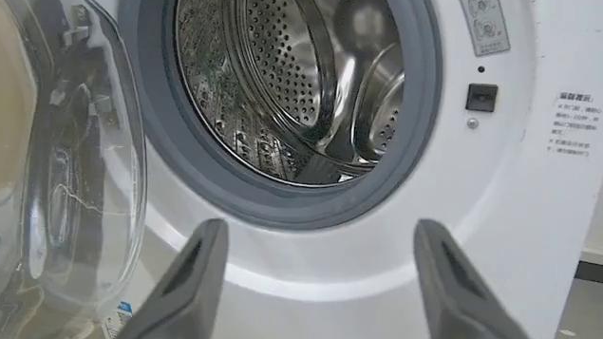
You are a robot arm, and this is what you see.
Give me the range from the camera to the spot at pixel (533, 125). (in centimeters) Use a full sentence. The camera sees the spot at pixel (533, 125) at a depth of 34.8 cm.
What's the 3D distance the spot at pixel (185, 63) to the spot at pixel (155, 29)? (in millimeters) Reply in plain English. Straight-line distance, the spot at pixel (185, 63) to the spot at pixel (155, 29): 76 mm.
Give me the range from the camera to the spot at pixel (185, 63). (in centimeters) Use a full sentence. The spot at pixel (185, 63) lies at roughly 59.3 cm from the camera.
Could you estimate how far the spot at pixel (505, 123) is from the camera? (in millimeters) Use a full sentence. From where the picture was taken, the spot at pixel (505, 123) is about 372 mm away.
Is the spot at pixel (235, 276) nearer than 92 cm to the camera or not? yep
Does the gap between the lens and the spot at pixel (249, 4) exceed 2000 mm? nope
